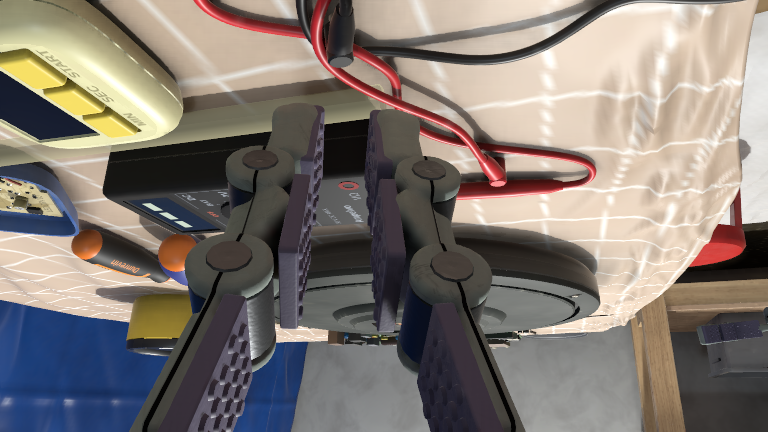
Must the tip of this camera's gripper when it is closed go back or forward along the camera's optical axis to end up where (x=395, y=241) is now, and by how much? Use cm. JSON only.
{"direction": "back", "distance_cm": 3.6}

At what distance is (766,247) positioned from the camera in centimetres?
188.5

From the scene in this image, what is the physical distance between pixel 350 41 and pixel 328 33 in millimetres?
11

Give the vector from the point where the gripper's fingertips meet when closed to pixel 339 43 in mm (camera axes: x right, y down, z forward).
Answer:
(-2, -36, 5)

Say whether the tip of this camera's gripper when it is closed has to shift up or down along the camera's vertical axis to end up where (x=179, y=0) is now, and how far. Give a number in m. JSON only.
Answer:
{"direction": "up", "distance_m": 0.049}

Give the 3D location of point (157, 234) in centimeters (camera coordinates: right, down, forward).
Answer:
(-14.7, 1.2, 35.4)

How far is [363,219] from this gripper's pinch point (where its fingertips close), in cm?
10.1

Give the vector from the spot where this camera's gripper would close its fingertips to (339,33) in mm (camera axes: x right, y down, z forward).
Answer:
(-1, -37, 1)

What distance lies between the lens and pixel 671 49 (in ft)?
0.53

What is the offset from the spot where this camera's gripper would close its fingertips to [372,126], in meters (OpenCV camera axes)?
(0.007, -0.013, 0.002)

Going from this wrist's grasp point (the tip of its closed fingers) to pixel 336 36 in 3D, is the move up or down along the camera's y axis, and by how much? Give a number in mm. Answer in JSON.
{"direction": "up", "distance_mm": 37}

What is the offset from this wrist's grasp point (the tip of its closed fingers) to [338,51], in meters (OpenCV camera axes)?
(-0.002, -0.035, 0.009)

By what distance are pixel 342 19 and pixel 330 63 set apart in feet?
0.07

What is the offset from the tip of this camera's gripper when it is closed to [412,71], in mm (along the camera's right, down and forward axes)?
(20, -38, 40)

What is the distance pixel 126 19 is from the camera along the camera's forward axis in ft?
0.52

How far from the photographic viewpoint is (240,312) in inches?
3.41

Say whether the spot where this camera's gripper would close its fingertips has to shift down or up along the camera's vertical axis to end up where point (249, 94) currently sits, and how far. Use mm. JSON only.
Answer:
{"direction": "up", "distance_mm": 34}

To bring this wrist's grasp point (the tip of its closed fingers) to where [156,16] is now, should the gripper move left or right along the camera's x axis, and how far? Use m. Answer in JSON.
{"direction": "left", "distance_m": 0.055}

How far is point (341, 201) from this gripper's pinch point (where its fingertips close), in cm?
8.1
